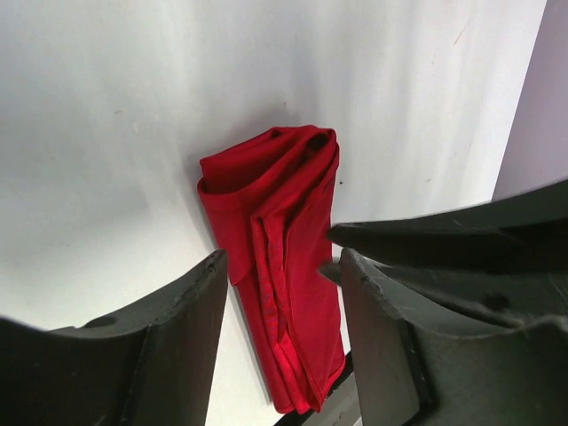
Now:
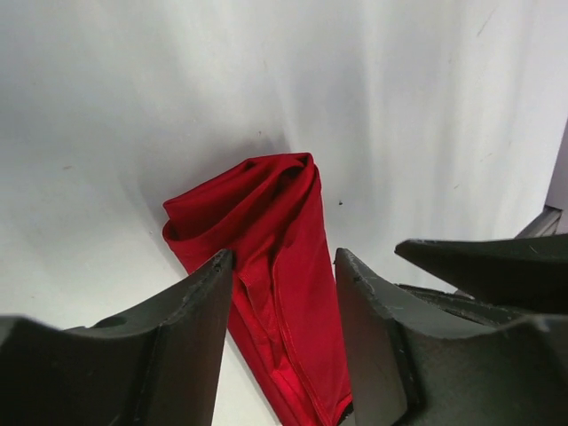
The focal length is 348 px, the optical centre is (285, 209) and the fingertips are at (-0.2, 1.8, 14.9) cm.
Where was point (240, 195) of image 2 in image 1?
[268, 162]
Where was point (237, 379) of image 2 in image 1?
[238, 351]
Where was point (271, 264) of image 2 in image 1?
[285, 233]
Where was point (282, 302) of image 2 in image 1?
[289, 273]
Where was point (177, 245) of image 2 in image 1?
[209, 199]
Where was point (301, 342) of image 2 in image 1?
[302, 315]
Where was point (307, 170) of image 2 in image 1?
[329, 146]
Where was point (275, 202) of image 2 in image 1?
[298, 172]
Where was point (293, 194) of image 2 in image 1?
[315, 167]
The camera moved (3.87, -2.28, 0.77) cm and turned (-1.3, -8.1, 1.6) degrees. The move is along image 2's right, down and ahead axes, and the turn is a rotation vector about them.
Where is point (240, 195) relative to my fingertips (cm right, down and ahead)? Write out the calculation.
Same point in image 1: (268, 162)
Lens distortion: small
Corrected for the turn = (268, 162) rotated by (1.3, 8.1, -1.6) degrees = (316, 154)
Parallax in x = 316 - 240 = 76 px
Pixels from centre = 316 - 285 = 31 px
Depth = (focal length * move right - pixels from centre * move ahead) / parallax = (348 * 3.87 - 31 * 0.77) / 76 = (1346.76 - 23.87) / 76 = 1322.89 / 76 = 17.4 cm
Right of the camera = (x - centre x) * depth / focal length = (240 - 285) * 17.4 / 348 = -2.2 cm
Down from the camera = (y - centre y) * depth / focal length = (195 - 209) * 17.4 / 348 = -0.7 cm
Offset = (right, down, depth) - fingertips = (-2.2, -0.7, 17.4) - (-0.2, 1.8, 14.9) = (-2.0, -2.5, 2.5) cm
If I closed now, would that point be between the fingertips? no
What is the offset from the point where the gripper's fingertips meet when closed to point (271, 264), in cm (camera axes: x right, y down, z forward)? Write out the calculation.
Same point in image 1: (285, 233)
Lens distortion: small
Corrected for the turn = (285, 233) rotated by (1.3, 8.1, -1.6) degrees = (335, 225)
Parallax in x = 335 - 271 = 64 px
Pixels from centre = 335 - 285 = 50 px
Depth = (focal length * move right - pixels from centre * move ahead) / parallax = (348 * 3.87 - 50 * 0.77) / 64 = (1346.76 - 38.5) / 64 = 1308.26 / 64 = 20.4 cm
Right of the camera = (x - centre x) * depth / focal length = (271 - 285) * 20.4 / 348 = -0.8 cm
Down from the camera = (y - centre y) * depth / focal length = (264 - 209) * 20.4 / 348 = 3.2 cm
Offset = (right, down, depth) - fingertips = (-0.8, 3.2, 20.4) - (-0.2, 1.8, 14.9) = (-0.6, 1.4, 5.5) cm
If I closed now, would that point be between the fingertips? no
